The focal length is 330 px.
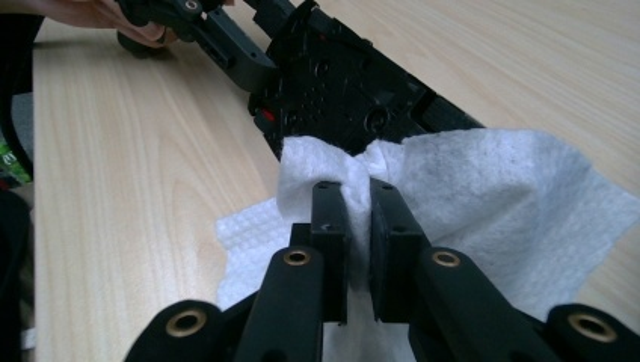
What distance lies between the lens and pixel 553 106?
0.200m

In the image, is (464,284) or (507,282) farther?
(507,282)

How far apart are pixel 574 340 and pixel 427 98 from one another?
3.39 inches

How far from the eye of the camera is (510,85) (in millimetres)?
215

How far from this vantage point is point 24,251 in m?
0.244

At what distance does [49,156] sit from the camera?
0.187m

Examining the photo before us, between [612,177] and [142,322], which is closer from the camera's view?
[142,322]

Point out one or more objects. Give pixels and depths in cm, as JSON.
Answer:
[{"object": "wipe", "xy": [483, 181], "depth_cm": 9.0}]

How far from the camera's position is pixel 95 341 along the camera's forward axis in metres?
0.123

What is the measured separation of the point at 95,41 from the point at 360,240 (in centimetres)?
29.9

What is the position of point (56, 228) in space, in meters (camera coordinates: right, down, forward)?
(-0.126, 0.023, 0.156)

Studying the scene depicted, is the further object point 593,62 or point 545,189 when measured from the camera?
point 593,62

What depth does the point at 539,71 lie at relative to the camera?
22.4 centimetres

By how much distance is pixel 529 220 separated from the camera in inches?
3.50

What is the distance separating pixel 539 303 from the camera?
0.100 metres

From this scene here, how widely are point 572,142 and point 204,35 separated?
0.204 metres

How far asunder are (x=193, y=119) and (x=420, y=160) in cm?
15.3

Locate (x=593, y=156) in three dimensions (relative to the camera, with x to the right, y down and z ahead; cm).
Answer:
(14.6, -1.3, 17.3)
